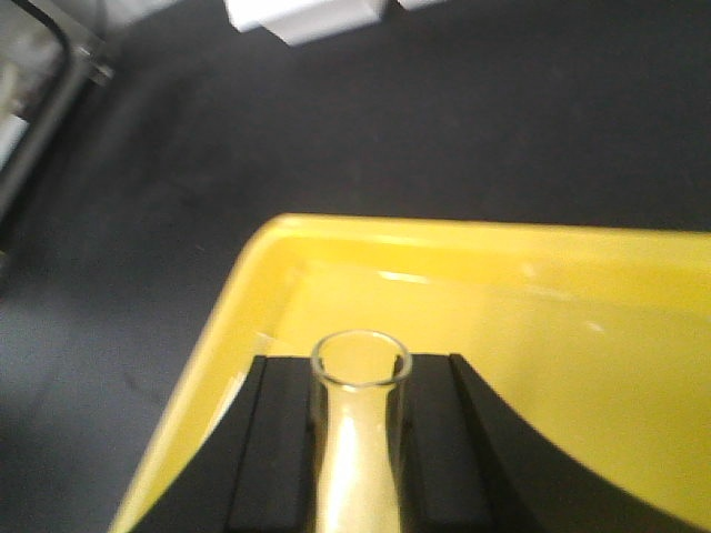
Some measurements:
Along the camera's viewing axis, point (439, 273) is 32 cm out.
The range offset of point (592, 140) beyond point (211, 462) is 22 cm.
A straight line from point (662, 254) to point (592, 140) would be 10 cm long.
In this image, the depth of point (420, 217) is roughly 35 cm.
